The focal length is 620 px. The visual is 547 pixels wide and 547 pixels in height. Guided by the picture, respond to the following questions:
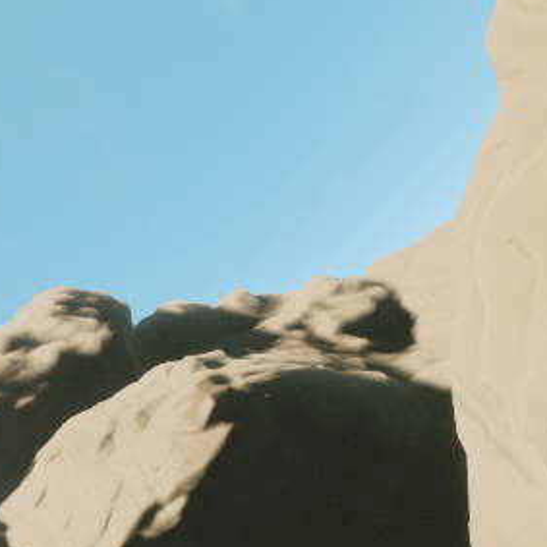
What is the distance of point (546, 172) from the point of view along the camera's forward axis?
1794 cm

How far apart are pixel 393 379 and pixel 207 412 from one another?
83.0 ft

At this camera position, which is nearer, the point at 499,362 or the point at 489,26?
the point at 499,362

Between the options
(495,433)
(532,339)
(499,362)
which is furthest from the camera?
(495,433)

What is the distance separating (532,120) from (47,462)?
5463cm

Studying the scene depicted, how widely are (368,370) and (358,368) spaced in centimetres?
144

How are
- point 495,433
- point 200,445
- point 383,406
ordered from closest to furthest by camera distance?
point 495,433 < point 200,445 < point 383,406

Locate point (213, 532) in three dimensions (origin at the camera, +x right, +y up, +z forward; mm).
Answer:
(-4678, -20685, 47326)

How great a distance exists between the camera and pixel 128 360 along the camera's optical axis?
7964 cm

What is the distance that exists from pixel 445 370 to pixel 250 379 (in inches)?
996

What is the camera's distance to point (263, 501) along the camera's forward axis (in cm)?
5128

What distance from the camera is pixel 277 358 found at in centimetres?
6737

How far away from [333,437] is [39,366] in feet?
117

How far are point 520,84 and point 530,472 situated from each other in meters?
16.1

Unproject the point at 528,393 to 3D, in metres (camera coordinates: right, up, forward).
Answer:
(8.09, -3.85, 18.77)

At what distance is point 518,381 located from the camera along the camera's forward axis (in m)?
19.6

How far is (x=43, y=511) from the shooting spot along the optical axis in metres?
54.0

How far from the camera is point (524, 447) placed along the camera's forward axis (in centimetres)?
2209

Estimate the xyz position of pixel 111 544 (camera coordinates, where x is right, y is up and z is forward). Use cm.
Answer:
(-1226, -2076, 4581)

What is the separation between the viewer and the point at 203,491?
48133mm

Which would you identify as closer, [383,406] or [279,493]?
[279,493]

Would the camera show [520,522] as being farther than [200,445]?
No

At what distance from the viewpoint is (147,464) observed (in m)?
50.7
